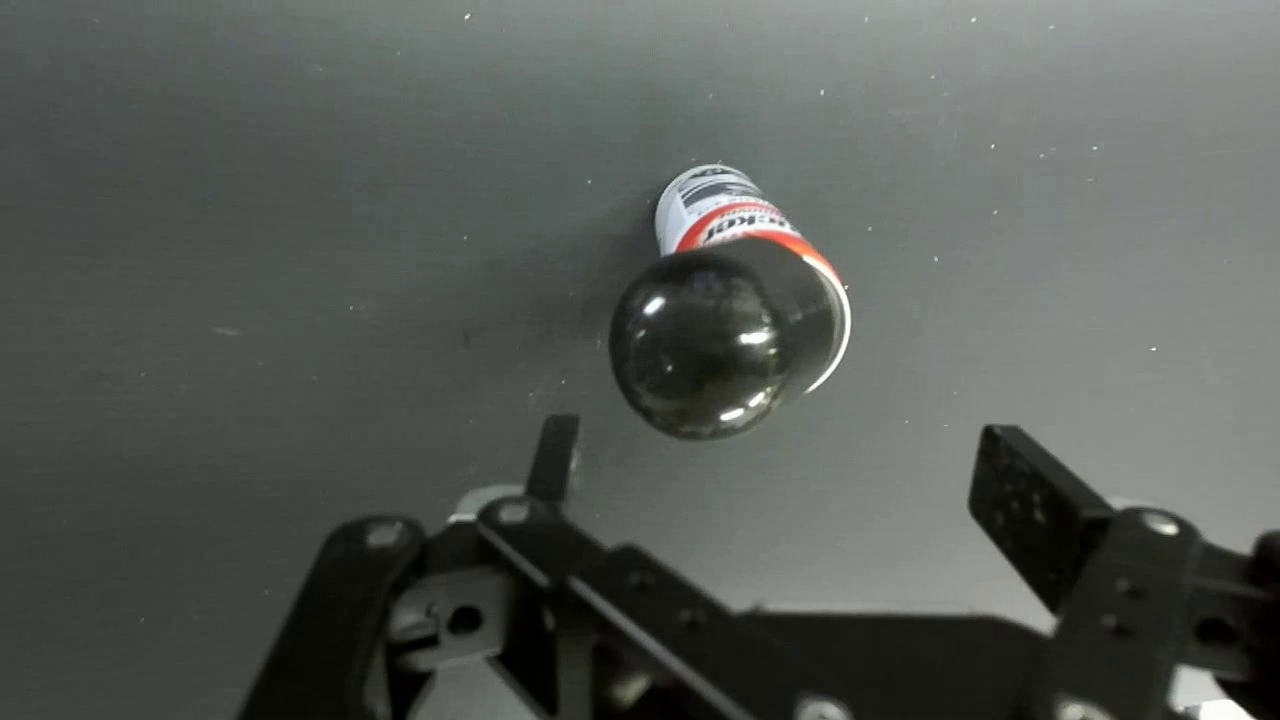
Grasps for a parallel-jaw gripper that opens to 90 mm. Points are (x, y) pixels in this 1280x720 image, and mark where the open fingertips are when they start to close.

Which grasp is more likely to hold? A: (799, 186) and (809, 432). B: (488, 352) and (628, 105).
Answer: A

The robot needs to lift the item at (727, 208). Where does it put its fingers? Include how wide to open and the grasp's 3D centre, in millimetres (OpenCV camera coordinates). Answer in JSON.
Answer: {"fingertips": [[583, 315], [853, 335]], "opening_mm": 79, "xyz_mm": [22, -11, 210]}

